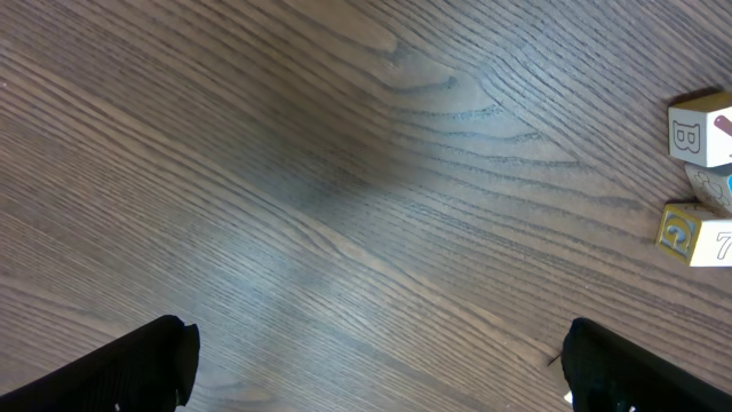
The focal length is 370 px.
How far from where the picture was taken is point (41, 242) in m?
0.26

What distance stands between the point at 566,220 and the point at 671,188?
0.07m

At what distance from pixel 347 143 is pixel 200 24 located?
107 mm

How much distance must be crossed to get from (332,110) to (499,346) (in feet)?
0.70

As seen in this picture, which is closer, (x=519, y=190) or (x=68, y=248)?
(x=519, y=190)

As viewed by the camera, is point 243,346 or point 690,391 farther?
point 243,346

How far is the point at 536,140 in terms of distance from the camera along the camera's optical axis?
226mm

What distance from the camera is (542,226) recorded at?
24.6 cm

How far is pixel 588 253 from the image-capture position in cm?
25.2

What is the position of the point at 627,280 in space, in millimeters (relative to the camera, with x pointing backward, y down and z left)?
(-258, 52, -182)

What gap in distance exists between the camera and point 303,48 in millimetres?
213

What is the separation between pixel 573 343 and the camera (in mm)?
87

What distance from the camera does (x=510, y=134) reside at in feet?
0.74

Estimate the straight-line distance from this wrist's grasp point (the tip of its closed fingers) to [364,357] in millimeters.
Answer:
212

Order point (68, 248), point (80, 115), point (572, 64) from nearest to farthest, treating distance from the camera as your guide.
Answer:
point (572, 64), point (80, 115), point (68, 248)

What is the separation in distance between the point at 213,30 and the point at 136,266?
0.572ft

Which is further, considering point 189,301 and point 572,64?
point 189,301

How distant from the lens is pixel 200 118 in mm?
229

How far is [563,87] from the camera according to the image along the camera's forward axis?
0.705 feet

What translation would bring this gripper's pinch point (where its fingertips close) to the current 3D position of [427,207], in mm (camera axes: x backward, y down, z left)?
(-149, -33, -40)

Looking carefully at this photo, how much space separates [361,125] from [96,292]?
0.778ft

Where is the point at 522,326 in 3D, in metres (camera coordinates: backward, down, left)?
(-0.274, 0.089, -0.115)

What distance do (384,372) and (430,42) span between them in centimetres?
24.1

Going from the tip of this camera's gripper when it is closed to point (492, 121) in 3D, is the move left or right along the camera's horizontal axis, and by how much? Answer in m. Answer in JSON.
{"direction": "right", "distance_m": 0.076}

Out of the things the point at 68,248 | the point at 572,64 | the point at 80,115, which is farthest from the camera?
the point at 68,248

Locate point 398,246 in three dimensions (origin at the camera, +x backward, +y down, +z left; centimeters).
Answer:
(-25.5, 2.7, -2.1)

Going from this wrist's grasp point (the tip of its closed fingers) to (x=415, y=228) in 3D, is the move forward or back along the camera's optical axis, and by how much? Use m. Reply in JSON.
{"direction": "forward", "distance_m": 0.154}
